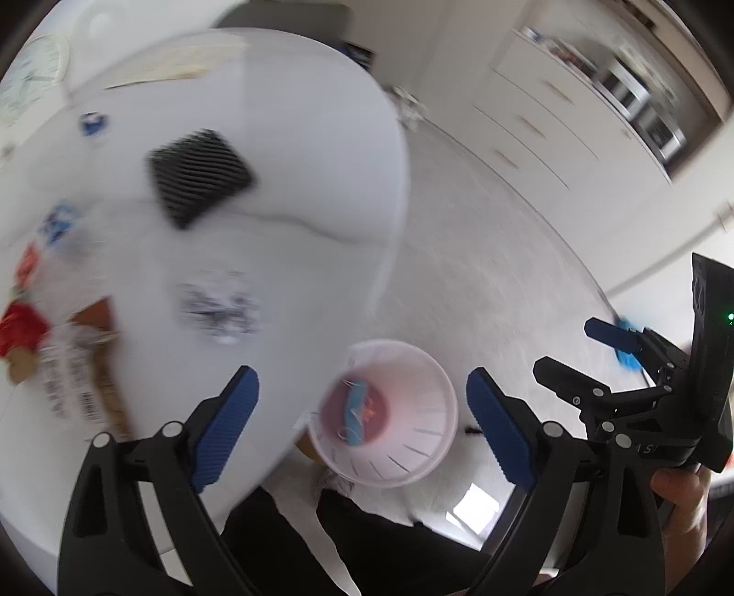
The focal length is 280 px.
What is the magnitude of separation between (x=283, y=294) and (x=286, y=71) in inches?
18.00

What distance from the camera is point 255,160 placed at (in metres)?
0.287

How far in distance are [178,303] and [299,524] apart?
36.53 inches

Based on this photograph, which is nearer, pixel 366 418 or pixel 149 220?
pixel 149 220

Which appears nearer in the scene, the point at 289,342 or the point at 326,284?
the point at 289,342

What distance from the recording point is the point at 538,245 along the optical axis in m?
1.467

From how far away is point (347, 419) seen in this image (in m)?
0.615

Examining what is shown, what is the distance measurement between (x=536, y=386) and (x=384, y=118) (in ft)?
4.245

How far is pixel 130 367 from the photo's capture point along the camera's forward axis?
0.179m

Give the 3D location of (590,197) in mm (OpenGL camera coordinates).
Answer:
(1372, 608, -1198)

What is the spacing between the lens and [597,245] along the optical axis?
1.341 m

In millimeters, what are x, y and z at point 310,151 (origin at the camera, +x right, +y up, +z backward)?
(-62, 181, -310)

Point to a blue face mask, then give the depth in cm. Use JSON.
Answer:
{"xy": [356, 406], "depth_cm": 62.9}

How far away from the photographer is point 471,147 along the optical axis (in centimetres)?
159.0

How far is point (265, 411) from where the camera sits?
0.199m

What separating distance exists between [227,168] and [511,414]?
1.021ft

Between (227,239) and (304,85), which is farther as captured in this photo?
(304,85)

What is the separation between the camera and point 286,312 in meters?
0.232
